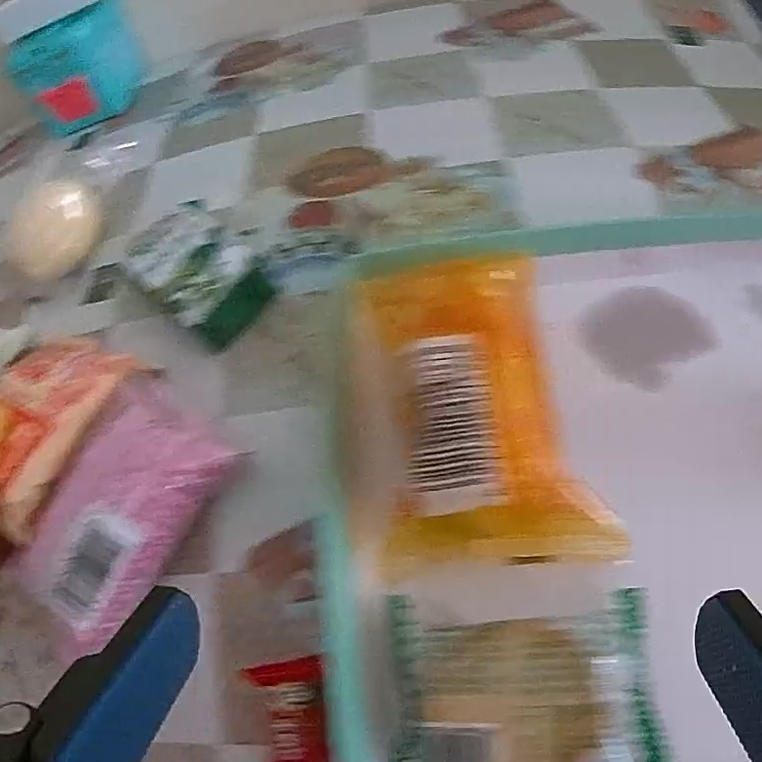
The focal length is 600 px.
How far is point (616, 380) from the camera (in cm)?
21.4
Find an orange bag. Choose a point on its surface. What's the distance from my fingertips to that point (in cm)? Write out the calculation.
Where the fingertips would meet: at (446, 580), depth ≈ 12.9 cm
Orange bag: at (488, 487), depth ≈ 16.2 cm
Forward = object depth - fingertip depth = 16.2 - 12.9 = 3.3 cm
Right of the fingertips ≈ 1.2 cm
Down from the fingertips ≈ -1.7 cm
Distance = √(forward² + right² + down²) = √(3.3² + 1.2² + (-1.7)²) = 3.9 cm
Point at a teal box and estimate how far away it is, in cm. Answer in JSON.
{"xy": [76, 68], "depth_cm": 30.4}
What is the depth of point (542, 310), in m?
0.230
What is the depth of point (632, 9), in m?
0.338
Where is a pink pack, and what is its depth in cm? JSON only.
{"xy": [130, 496], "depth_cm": 17.8}
